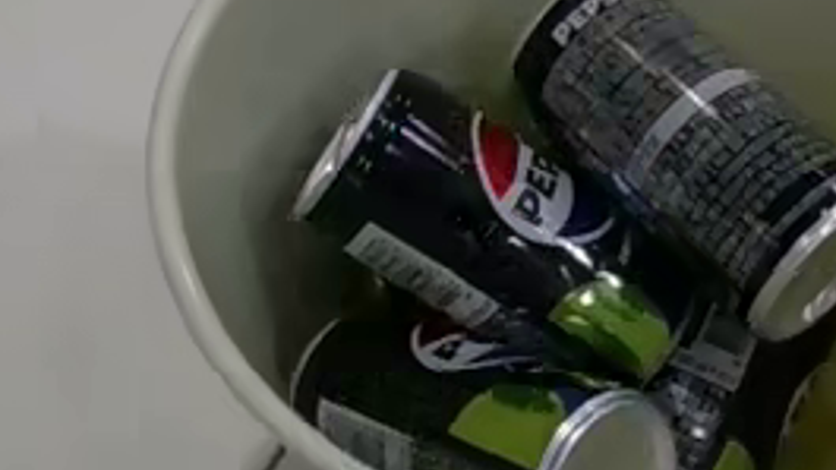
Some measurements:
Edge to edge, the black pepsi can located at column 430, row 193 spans 0.052 m.
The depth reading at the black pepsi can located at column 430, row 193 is 0.322 m.
